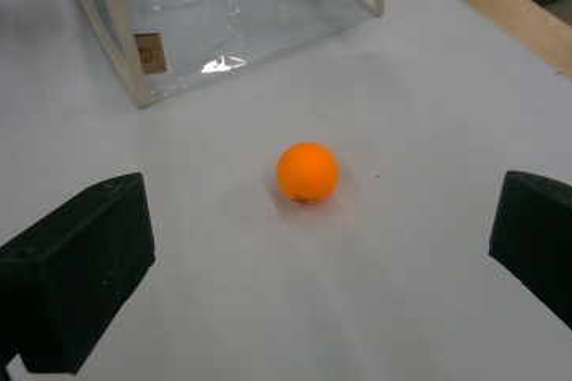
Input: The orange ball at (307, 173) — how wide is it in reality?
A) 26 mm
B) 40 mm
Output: B
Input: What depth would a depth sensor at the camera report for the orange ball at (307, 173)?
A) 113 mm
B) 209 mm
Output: B
